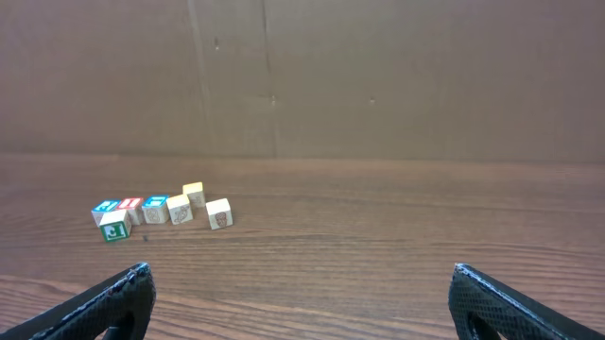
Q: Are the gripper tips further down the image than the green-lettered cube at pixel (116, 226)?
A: yep
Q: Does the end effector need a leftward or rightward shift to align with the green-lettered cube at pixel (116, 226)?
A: left
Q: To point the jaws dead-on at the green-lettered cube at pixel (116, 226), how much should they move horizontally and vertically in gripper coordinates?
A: left: 25.2 cm and down: 17.3 cm
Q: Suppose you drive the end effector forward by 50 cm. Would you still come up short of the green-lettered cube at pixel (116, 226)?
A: nope
